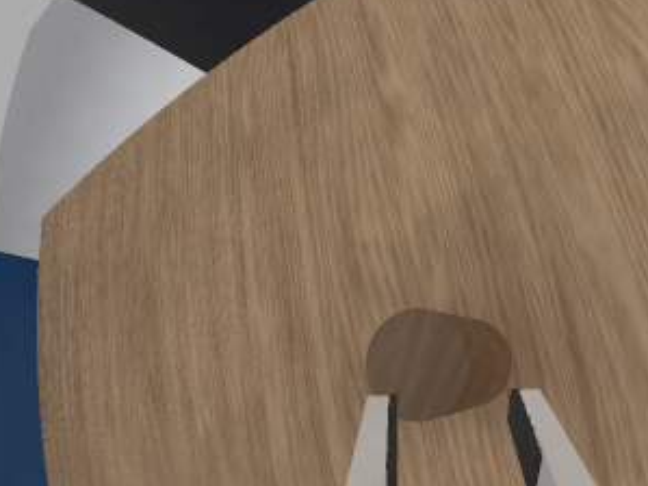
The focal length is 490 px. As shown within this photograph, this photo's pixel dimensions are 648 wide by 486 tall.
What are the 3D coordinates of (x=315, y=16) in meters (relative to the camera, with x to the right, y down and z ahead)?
(-0.007, -0.119, 0.240)

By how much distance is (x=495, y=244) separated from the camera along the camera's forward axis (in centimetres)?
15.9

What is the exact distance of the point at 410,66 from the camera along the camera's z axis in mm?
196

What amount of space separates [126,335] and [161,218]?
75 millimetres

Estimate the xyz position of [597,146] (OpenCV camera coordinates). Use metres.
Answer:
(0.090, -0.033, 0.143)

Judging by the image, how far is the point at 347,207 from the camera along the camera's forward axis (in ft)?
0.655

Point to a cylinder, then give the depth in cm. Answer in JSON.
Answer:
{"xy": [436, 363], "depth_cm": 12.0}

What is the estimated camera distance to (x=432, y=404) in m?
0.118

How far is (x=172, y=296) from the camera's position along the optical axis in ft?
0.855

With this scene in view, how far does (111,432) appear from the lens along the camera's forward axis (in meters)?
0.279

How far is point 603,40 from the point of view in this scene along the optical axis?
147mm

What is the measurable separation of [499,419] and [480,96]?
0.117m

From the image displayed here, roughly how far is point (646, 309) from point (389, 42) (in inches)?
6.06

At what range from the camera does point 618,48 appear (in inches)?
5.61
